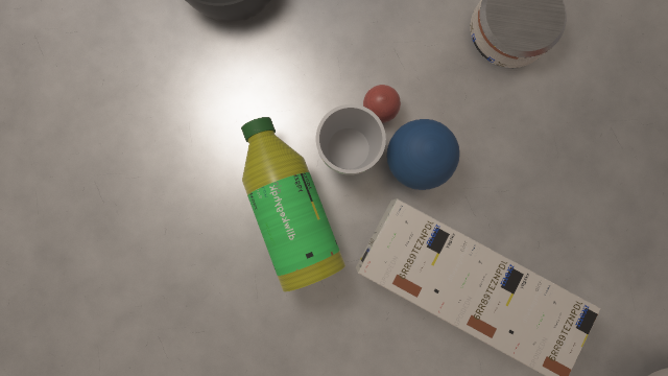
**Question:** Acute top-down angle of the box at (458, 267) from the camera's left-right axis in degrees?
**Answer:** 28

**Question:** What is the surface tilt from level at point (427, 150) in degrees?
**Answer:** 7

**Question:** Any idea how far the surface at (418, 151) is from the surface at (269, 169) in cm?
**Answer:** 13

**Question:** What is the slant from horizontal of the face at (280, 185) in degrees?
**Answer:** 7

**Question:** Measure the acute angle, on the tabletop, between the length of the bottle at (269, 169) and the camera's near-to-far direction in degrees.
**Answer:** 24

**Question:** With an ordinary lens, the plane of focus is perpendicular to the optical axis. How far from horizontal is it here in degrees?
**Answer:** 4

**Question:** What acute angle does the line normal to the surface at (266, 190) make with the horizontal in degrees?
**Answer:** 73

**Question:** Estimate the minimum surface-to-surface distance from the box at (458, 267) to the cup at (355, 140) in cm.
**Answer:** 4

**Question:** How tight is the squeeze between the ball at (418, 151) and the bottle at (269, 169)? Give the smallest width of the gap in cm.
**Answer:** 7

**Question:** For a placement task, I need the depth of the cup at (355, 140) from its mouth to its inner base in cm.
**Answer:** 5

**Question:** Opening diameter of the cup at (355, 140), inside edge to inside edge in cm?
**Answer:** 6

